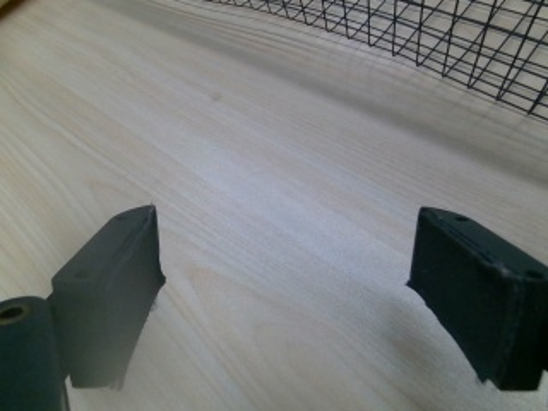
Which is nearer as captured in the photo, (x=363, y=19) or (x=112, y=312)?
(x=112, y=312)

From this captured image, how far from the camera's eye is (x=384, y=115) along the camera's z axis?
0.564 ft

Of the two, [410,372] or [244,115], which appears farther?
[244,115]

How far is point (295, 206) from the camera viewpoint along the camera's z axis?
16.1cm

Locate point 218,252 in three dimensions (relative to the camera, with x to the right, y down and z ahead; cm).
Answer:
(-2.4, 2.0, 15.9)

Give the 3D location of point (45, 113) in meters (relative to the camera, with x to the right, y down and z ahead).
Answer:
(-0.150, -0.060, 0.235)

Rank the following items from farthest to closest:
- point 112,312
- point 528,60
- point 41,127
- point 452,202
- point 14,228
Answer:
point 41,127 > point 14,228 > point 528,60 > point 452,202 > point 112,312

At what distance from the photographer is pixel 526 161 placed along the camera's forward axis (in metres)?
0.15

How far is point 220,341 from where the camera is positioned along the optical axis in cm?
14.1

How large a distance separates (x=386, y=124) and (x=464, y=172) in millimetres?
39

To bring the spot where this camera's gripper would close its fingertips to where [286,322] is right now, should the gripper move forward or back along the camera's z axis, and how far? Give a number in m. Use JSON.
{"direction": "forward", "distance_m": 0.026}

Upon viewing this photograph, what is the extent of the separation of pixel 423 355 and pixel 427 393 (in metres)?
0.01

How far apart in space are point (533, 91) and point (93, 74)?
0.25 metres

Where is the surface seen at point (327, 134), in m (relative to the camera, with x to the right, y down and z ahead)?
(0.025, -0.033, 0.175)

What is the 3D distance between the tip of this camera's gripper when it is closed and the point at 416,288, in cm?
4.9

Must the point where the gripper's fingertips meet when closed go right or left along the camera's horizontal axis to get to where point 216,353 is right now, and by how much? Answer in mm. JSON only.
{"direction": "left", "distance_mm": 24}

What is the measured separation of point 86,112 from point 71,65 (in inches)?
2.22

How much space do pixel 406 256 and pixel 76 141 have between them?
19.1 cm

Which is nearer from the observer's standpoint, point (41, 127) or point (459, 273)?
point (459, 273)

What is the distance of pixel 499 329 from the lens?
0.239 ft

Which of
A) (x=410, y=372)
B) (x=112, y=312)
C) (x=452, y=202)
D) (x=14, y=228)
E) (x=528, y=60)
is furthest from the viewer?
(x=14, y=228)

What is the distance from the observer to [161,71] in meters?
0.23

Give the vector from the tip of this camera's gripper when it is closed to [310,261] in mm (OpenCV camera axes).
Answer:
(12, 15, 35)

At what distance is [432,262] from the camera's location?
0.09 meters

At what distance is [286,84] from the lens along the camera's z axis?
0.20 m

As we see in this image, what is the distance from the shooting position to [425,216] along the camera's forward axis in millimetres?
95

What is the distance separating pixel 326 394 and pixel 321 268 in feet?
0.14
